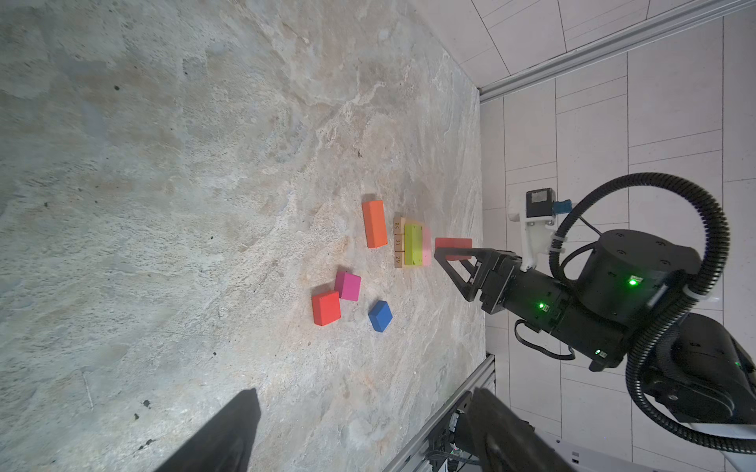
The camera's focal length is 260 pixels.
Q: Quick check: fingertips to the blue cube at pixel (379, 315), along the approach axis, how far, in centimeters? Answer in a sentence.
A: For the fingertips to be even with the blue cube at pixel (379, 315), the arm must advance 23.1 cm.
Q: Align with the red cube at pixel (327, 308): left or right? Answer in a sentence.
A: To grasp the red cube at pixel (327, 308), the jaws have to slide left.
Q: Distance from the jaw tips to the magenta cube at pixel (347, 281) along the approach axis, in centimeters? Answer in a sentence.
A: The axial distance from the jaws to the magenta cube at pixel (347, 281) is 21.1 cm.
Q: aim check on the magenta cube at pixel (347, 281), tolerance 4 cm
(yes/no)
A: no
Q: Which way is the blue cube at pixel (379, 315), left or right of the gripper jaws? Answer in a sentence.
A: The blue cube at pixel (379, 315) lies to the gripper's right.
Q: Suppose you drive the end effector forward by 10 cm. Would you still come up short of the red cube at pixel (327, 308)? (yes/no)
A: yes
